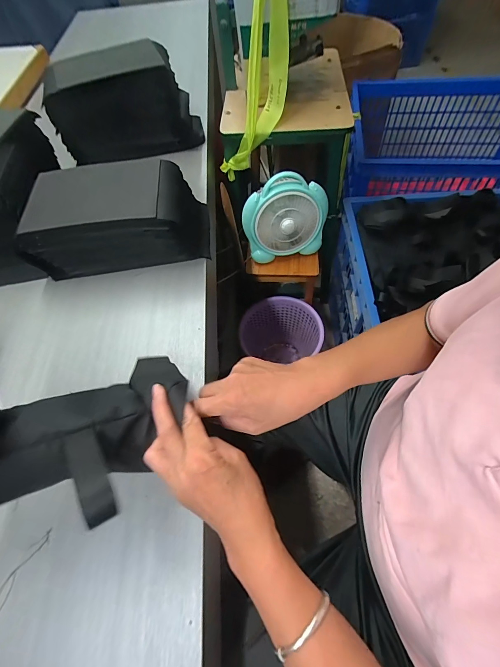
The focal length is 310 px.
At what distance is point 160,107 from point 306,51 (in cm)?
45.3

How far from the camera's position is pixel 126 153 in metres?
0.74

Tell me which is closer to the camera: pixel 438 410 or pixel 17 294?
pixel 438 410

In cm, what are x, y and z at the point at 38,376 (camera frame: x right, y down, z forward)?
(-33.2, 6.7, 49.8)

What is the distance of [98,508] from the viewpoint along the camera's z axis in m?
0.27

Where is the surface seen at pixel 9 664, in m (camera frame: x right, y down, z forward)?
(-0.248, 0.342, 0.336)

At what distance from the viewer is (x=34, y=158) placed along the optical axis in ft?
2.02

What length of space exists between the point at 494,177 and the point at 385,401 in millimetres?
1079

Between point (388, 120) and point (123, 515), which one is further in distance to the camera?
point (388, 120)

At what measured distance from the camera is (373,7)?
1.98 meters

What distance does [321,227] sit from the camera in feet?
2.96

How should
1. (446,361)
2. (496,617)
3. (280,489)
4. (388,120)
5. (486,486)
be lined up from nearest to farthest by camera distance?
1. (496,617)
2. (486,486)
3. (446,361)
4. (280,489)
5. (388,120)

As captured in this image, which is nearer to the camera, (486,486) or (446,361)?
(486,486)

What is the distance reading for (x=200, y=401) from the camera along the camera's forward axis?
329 millimetres

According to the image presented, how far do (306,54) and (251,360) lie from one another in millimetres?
921

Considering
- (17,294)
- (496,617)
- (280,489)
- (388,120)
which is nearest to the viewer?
(496,617)

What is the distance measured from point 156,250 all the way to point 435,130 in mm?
1579

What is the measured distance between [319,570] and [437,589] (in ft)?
0.81

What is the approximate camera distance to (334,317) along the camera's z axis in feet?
4.24

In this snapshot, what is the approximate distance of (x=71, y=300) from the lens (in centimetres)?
56.9

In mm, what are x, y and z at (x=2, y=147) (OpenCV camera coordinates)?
(-434, -327, 547)

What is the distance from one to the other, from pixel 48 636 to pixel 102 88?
2.742ft

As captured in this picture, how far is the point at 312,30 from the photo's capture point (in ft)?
2.38
